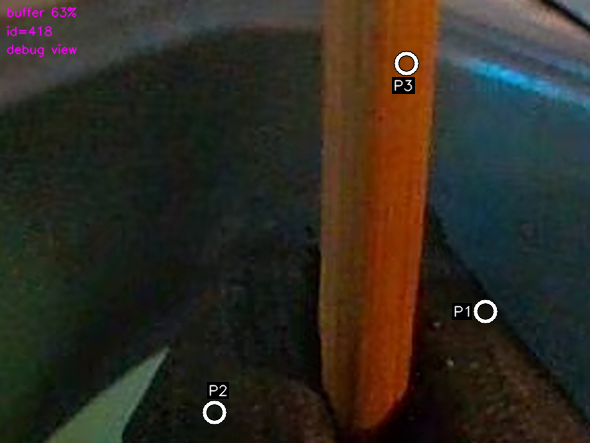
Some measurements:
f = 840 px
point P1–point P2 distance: 24 mm
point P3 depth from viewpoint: 58 mm
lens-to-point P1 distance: 71 mm
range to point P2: 63 mm
